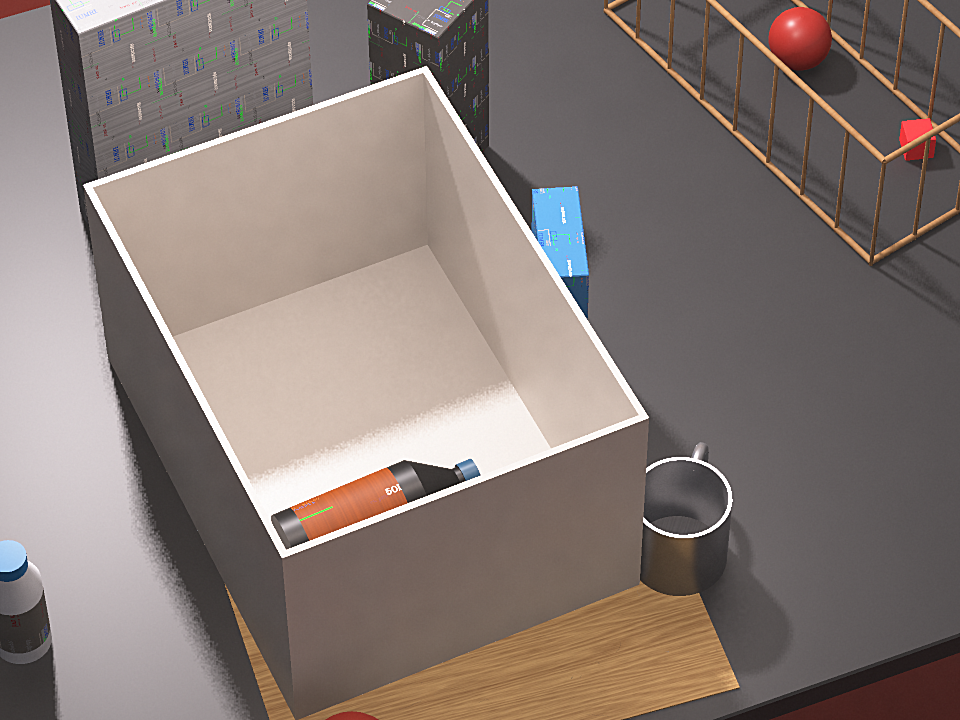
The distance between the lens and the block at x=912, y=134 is 3.05 m.
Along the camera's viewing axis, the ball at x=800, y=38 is 3.09 m out.
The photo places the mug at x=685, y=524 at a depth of 2.81 m.
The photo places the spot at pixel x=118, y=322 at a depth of 2.82 m.
